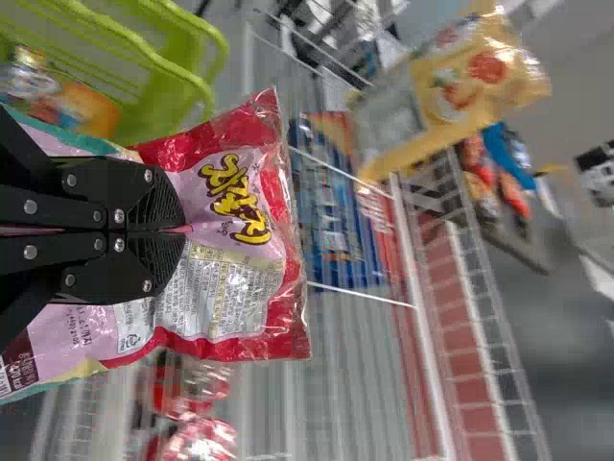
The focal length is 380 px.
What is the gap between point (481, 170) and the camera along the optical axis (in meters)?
1.243

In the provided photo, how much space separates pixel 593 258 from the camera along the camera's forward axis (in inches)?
196.81

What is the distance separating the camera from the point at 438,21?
2.246 metres

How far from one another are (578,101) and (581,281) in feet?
10.476

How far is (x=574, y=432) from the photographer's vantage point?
8.551 ft

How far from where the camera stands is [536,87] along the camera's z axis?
0.377m

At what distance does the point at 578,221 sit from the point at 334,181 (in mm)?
5684

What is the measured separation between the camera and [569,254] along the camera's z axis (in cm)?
435.4

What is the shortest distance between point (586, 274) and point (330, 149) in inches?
202.02

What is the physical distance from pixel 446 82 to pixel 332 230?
0.224m

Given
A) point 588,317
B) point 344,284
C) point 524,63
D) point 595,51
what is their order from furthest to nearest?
point 588,317, point 595,51, point 344,284, point 524,63

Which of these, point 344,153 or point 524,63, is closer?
point 524,63

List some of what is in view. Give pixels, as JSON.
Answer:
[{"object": "red-and-pink snack bag", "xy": [235, 198]}]

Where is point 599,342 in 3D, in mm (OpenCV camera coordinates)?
(2829, 1125, 3681)

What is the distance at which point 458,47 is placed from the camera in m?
0.427

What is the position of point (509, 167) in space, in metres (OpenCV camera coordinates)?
(0.806, -0.247, 1.527)

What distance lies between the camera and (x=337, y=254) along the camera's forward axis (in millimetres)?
496

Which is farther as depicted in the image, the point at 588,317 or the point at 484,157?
the point at 588,317
